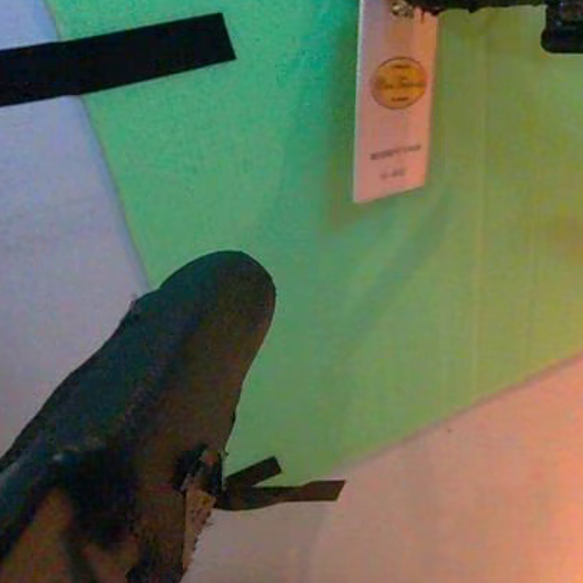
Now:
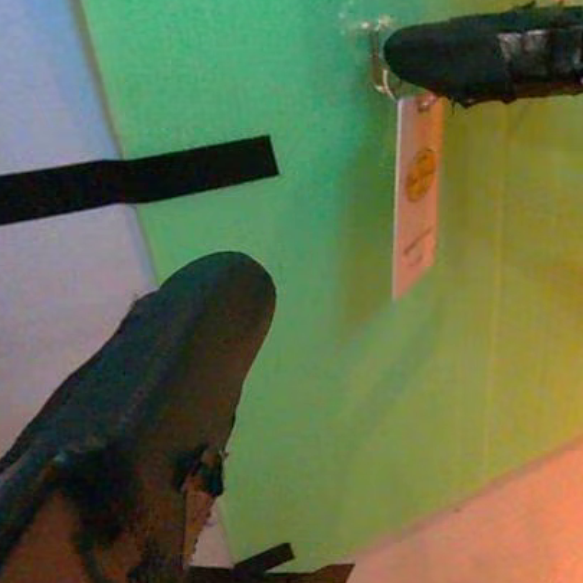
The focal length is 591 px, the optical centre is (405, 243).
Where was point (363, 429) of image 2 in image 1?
[348, 340]
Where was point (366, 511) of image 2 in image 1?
[356, 423]
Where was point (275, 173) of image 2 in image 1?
[232, 57]
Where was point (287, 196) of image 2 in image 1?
[247, 84]
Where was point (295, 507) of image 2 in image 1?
[283, 419]
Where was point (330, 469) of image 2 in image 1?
[316, 381]
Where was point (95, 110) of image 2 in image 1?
out of view
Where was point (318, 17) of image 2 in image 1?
out of view
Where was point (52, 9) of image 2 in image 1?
out of view
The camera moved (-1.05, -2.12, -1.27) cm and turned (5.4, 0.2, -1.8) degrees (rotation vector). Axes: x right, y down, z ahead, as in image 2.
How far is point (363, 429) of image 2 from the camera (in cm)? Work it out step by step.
Match in image 1: (348, 340)
Lens distortion: small
Without the rotation = (348, 340) rotated by (-5.4, -0.2, 1.8) degrees = (341, 396)
Shift in y = 396 − 429 = -33 px
Pixels from centre = 396 − 243 = 153 px
Depth = (focal length × move down − pixels from centre × move ahead) ÷ shift = (591 × (-2.12) − 153 × (-1.27)) ÷ (-33) = (-1252.92 − (-194.31)) ÷ (-33) = -1058.61 ÷ (-33) = 32.1 cm
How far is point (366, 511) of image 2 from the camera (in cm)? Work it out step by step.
Match in image 1: (356, 423)
Lens distortion: small
Without the rotation = (356, 423) rotated by (-5.4, -0.2, 1.8) degrees = (345, 484)
Shift in y = 484 − 511 = -27 px
Pixels from centre = 484 − 243 = 241 px
Depth = (focal length × move down − pixels from centre × move ahead) ÷ shift = (591 × (-2.12) − 241 × (-1.27)) ÷ (-27) = (-1252.92 − (-306.07)) ÷ (-27) = -946.85 ÷ (-27) = 35.1 cm
